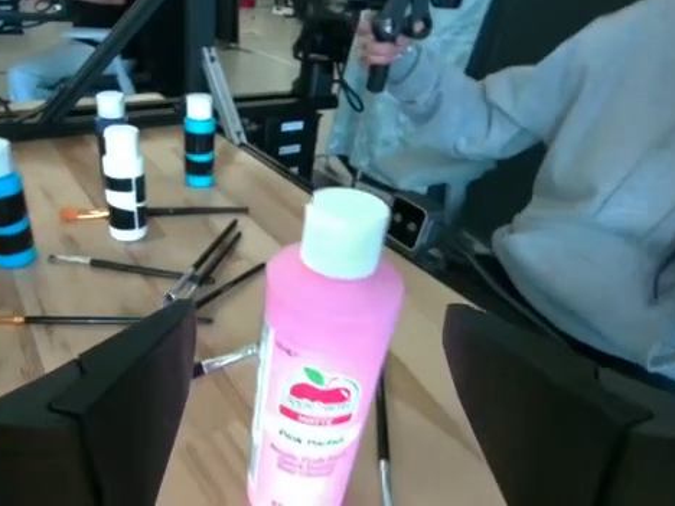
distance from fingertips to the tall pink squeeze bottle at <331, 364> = 5 centimeters
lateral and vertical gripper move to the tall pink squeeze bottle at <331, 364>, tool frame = 1 centimeter right; 4 centimeters down
